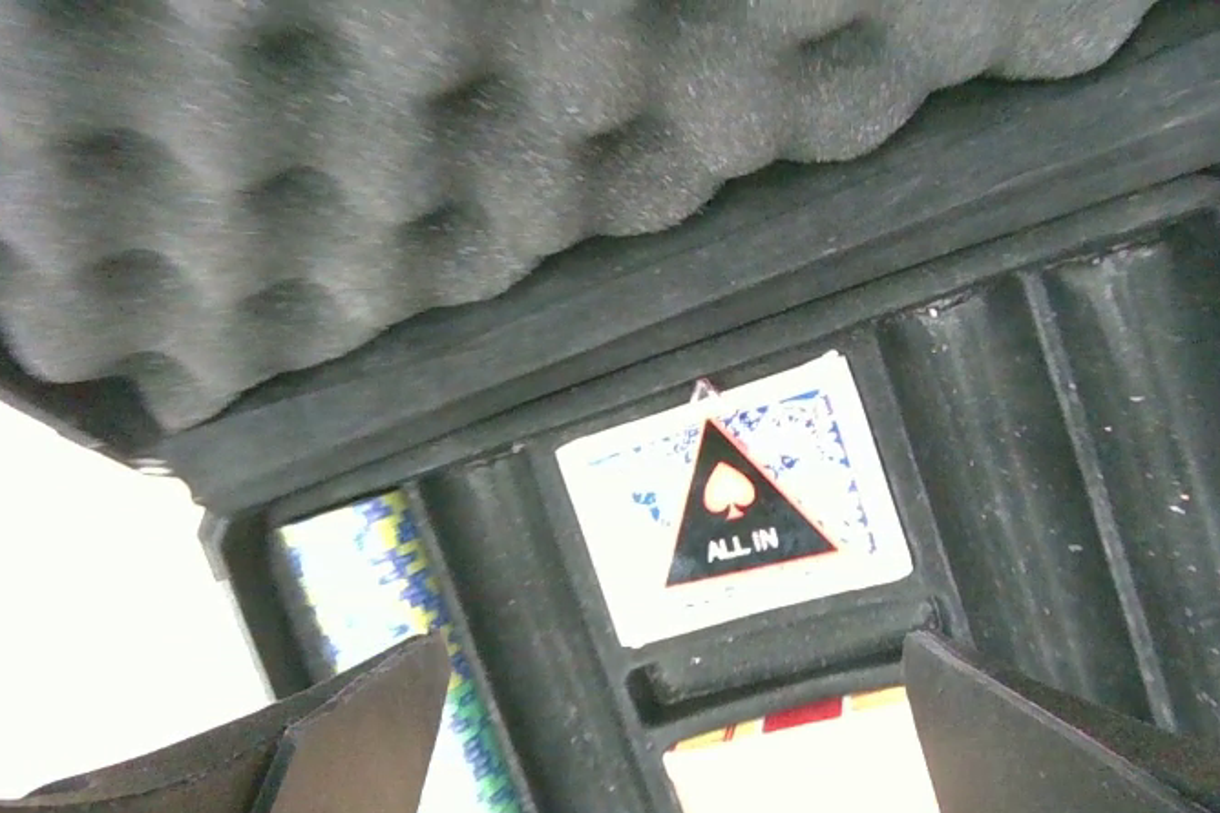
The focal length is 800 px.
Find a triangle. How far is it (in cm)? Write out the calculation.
Pixel: (746, 530)
Edges: (723, 432), (752, 570)
Apparent size = √((752 − 723)² + (570 − 432)²) = 141 px
Actual size ≈ 4.2 cm
Distance = focal length × actual size / apparent size = 800 × 4.2 / 141 = 23.8 cm
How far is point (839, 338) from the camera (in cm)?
22.0
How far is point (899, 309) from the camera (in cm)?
20.7
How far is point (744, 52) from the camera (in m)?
0.167
